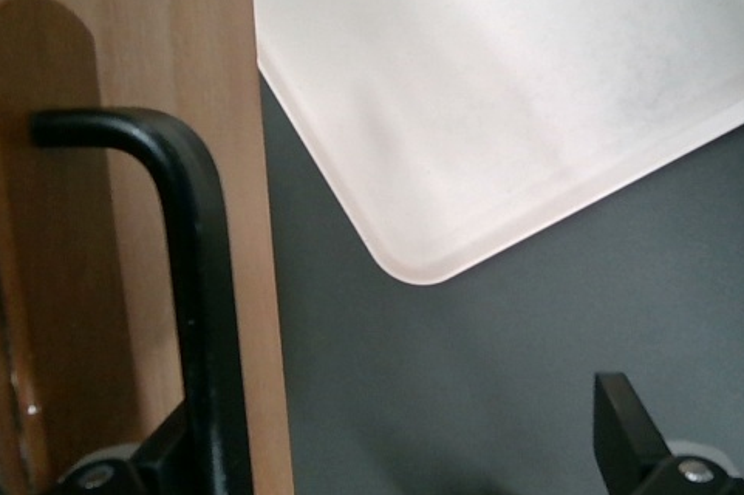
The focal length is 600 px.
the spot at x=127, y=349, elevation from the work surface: 24.1 cm
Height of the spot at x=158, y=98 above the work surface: 21.6 cm
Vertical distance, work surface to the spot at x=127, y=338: 24.1 cm
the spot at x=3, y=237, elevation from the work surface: 26.8 cm
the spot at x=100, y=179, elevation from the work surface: 24.2 cm
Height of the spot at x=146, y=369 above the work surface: 23.6 cm
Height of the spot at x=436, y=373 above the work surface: 0.0 cm
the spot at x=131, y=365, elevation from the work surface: 24.1 cm
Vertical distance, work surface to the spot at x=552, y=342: 0.0 cm
